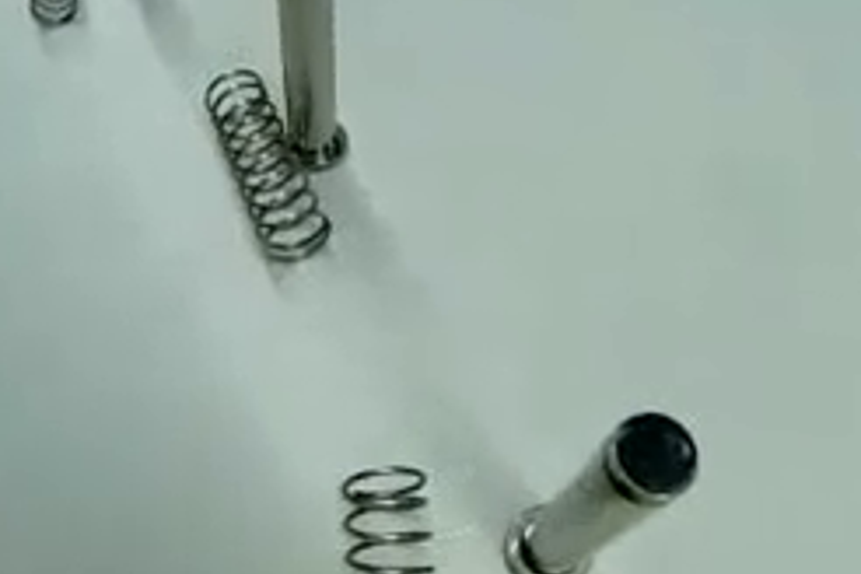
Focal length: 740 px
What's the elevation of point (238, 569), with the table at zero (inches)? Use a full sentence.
Measured up from the table, point (238, 569) is at 0.0in.
